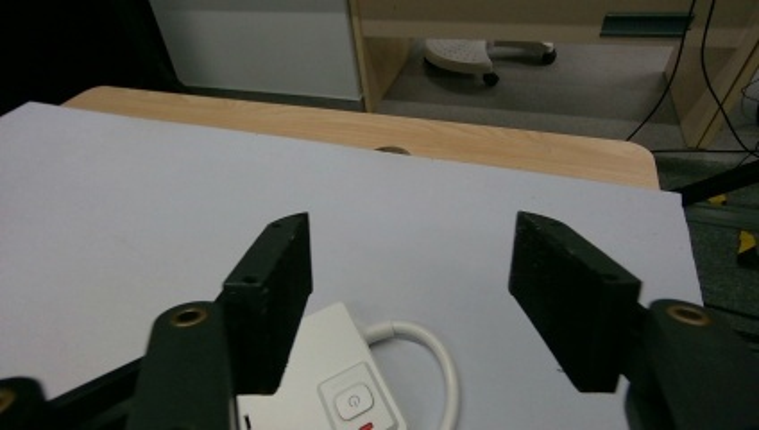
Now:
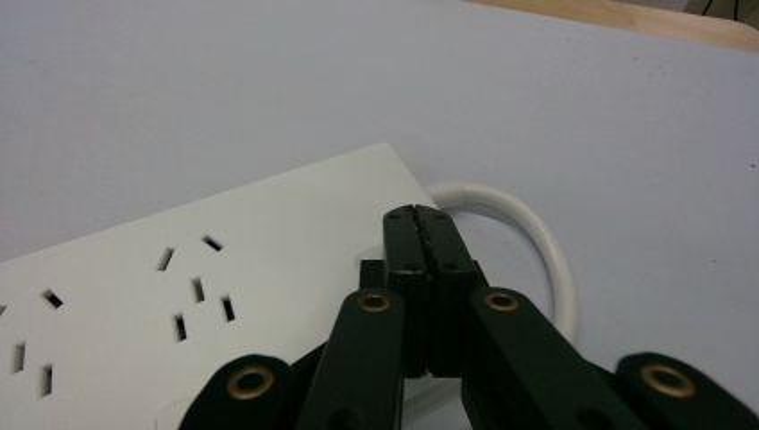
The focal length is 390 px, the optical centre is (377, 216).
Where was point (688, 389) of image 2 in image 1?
on the gripper
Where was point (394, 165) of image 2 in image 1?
[344, 320]
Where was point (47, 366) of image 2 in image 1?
out of view
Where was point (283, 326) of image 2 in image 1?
out of view
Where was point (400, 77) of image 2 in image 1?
[362, 232]
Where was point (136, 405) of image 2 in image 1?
out of view
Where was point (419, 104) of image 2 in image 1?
[374, 254]
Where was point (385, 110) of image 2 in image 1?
[351, 261]
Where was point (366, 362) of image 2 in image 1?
on the gripper
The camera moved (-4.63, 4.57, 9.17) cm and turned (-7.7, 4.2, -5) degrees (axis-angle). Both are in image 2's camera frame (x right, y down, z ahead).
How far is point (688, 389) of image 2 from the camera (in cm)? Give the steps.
Match in image 1: it moves with the camera, so can't triangulate
Estimated depth ≈ 5.5 cm
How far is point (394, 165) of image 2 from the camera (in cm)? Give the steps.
Match in image 1: (344, 320)
Lens distortion: small
Without the rotation = (344, 320) rotated by (7.7, -4.2, 5) degrees = (310, 262)
Shift in y = 262 - 165 = 97 px
Pixels from centre = 262 - 216 = 46 px
Depth = (focal length · move down - pixels from centre · move ahead) / shift = (390 · 4.57 - 46 · 9.17) / 97 = (1782.3 - 421.82) / 97 = 1360.48 / 97 = 14.0 cm
